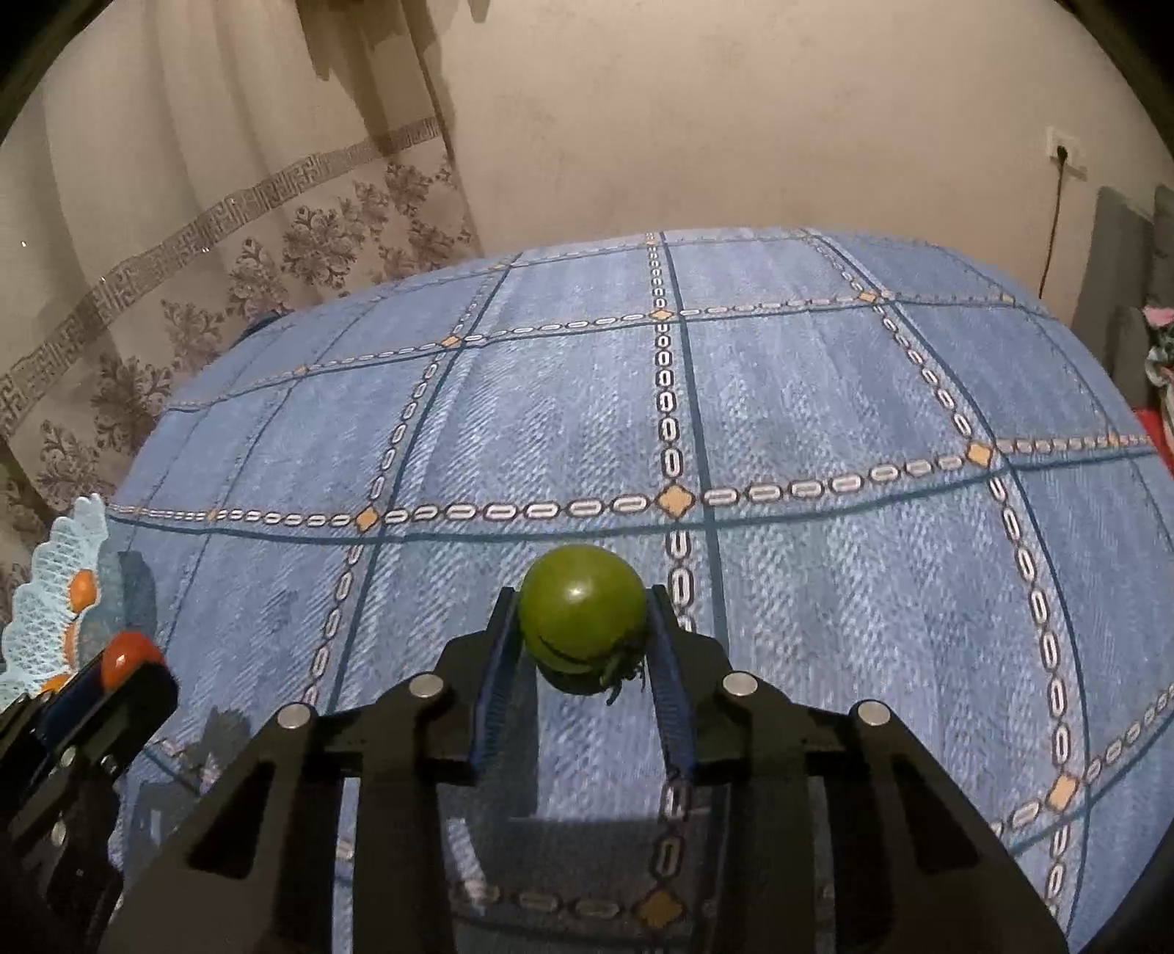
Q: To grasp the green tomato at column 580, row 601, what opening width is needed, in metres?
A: roughly 0.032 m
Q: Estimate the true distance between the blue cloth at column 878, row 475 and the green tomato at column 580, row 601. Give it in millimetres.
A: roughly 115 mm
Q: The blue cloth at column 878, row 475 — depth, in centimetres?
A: roughly 13.7 cm
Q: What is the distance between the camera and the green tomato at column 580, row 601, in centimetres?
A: roughly 10.4 cm
